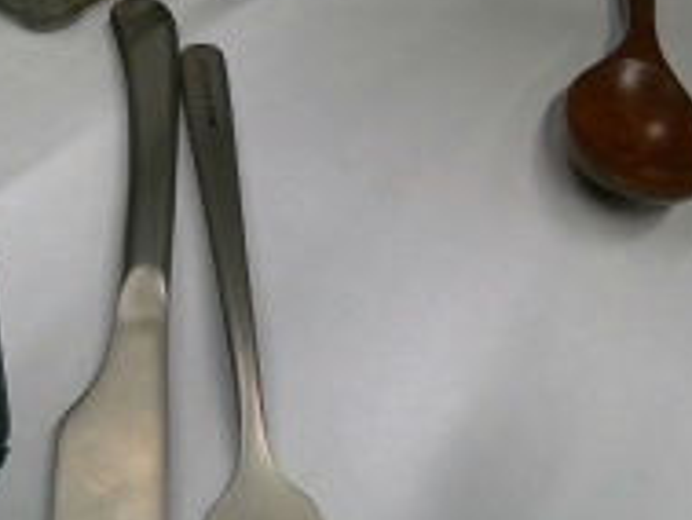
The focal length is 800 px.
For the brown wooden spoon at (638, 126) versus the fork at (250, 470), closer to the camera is the fork.
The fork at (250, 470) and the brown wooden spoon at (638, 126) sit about 13.5 centimeters from each other.
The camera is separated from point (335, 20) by 25.1 centimeters.
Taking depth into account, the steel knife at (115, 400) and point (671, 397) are 12.1 centimeters apart.
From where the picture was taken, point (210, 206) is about 19.2 centimeters away.
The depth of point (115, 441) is 15.4 centimeters.
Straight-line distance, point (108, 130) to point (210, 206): 4.0 centimeters.
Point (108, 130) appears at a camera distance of 20.8 centimeters.
